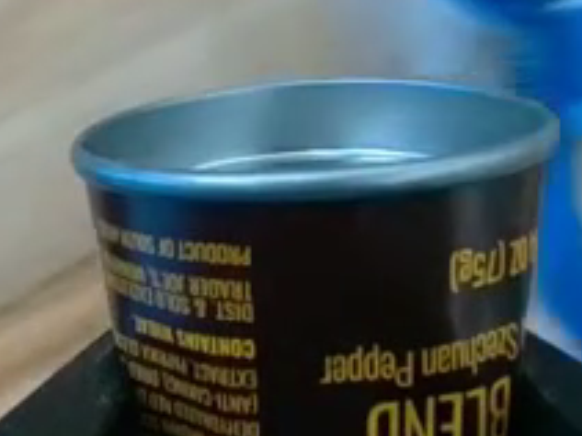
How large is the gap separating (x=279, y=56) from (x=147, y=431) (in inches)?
6.63

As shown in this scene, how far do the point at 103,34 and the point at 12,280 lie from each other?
68mm

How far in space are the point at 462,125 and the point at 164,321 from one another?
0.043 meters

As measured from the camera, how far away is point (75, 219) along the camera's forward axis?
228 mm

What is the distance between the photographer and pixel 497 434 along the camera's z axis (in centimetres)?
8.4

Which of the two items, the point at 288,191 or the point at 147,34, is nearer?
the point at 288,191

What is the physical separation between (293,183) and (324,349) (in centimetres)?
1.5

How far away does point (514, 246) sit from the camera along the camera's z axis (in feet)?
0.256

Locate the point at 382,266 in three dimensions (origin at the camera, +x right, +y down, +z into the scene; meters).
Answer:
(0.007, 0.004, 0.072)

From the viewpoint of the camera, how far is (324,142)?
11.2 centimetres

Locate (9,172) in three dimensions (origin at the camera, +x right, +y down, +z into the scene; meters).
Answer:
(-0.072, -0.012, 0.224)

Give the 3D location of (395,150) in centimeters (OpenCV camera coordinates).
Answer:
(1.2, -0.8, 10.8)

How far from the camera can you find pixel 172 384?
0.081 metres

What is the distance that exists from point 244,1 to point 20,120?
0.067 m

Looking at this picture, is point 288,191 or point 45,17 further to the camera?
point 45,17

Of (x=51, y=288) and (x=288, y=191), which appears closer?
(x=288, y=191)

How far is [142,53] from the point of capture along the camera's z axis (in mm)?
232

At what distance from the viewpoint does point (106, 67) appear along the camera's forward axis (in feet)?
0.754

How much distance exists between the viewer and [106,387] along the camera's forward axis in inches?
3.34

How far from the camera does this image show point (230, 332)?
0.248 feet
